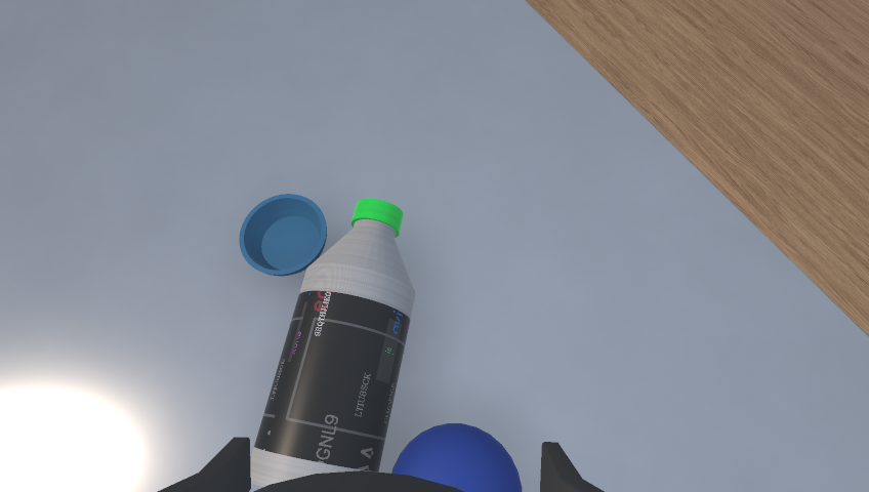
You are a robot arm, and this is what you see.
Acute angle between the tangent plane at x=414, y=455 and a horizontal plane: 52°
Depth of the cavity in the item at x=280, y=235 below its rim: 1.6 cm
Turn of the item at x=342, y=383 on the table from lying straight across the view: 79°
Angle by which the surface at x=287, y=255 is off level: 0°
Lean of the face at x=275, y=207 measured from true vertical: 17°
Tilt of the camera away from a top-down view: 23°
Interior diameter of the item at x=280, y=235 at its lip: 5.1 cm
